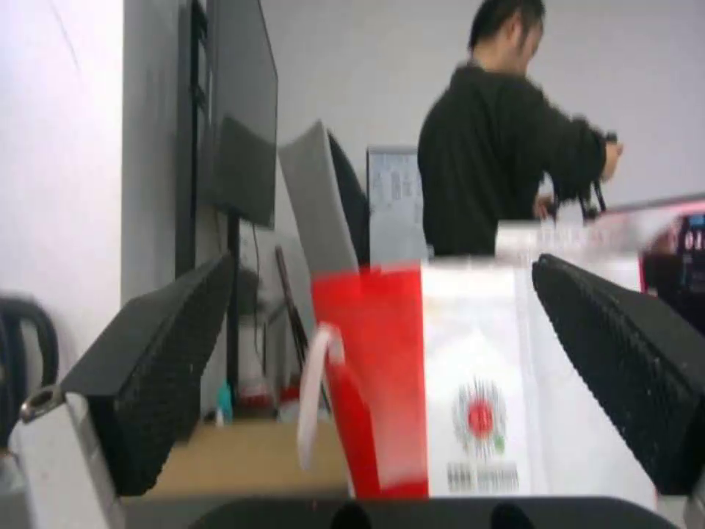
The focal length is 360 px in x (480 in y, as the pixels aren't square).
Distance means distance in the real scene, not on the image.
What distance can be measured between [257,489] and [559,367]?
508 millimetres

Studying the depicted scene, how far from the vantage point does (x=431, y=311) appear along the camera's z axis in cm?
28.3

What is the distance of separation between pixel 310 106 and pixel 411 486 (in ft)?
9.432

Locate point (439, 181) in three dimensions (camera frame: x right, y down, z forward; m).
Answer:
(0.276, -0.194, 1.123)

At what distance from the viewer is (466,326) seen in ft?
0.925

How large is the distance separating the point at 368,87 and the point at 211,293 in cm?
306.4

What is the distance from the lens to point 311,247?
6.272ft

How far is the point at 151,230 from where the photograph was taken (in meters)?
0.899

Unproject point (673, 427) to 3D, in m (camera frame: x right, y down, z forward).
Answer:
(0.066, 0.025, 0.072)

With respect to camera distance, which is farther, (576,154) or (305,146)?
(305,146)

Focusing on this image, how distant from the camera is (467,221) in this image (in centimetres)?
106.1

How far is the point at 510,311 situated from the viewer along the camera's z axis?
28.3 cm

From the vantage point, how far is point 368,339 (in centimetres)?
30.5

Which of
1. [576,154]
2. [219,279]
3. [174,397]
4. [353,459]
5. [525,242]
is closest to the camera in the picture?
[174,397]

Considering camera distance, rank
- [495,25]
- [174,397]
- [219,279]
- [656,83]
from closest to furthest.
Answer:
[174,397], [219,279], [495,25], [656,83]

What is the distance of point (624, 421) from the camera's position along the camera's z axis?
0.282ft

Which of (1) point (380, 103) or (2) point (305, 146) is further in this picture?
(1) point (380, 103)

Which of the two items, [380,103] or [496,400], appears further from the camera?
[380,103]

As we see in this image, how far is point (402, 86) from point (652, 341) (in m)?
3.106

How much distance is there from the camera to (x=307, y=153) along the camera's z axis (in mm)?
1646

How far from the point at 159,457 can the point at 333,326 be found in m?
0.257

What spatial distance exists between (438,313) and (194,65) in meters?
0.898

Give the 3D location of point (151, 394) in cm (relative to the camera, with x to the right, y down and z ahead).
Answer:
(-4.1, 2.0, 7.2)
